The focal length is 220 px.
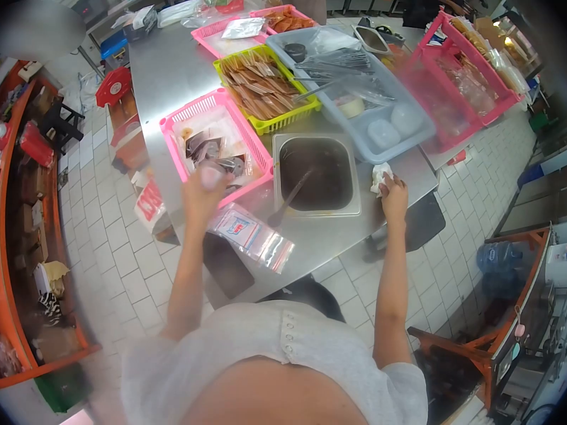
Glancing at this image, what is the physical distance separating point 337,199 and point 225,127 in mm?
335

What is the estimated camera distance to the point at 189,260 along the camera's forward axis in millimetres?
341

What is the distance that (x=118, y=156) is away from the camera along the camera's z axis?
0.664m

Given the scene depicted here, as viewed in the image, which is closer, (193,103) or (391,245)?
(391,245)

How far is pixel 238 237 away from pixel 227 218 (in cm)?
4.8

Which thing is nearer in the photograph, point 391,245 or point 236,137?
point 391,245

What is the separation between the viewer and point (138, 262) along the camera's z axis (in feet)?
3.765

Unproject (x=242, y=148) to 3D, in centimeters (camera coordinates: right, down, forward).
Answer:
(-9.9, -15.7, 51.5)

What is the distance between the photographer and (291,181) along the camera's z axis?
476mm

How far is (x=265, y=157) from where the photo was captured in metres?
0.483

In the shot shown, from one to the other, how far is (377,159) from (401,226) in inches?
6.06

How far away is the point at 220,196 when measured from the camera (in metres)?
0.359

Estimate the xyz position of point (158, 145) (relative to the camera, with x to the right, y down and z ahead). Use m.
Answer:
(-0.334, -0.185, 0.500)

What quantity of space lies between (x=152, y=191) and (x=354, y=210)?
685 millimetres

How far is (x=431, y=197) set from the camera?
2.864ft

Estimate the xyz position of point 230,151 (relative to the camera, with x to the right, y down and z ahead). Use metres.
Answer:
(-0.128, -0.150, 0.507)

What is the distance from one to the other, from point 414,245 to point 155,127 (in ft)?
3.548

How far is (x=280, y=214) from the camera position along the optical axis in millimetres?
388

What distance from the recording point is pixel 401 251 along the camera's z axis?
0.409 meters

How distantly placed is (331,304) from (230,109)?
0.583m
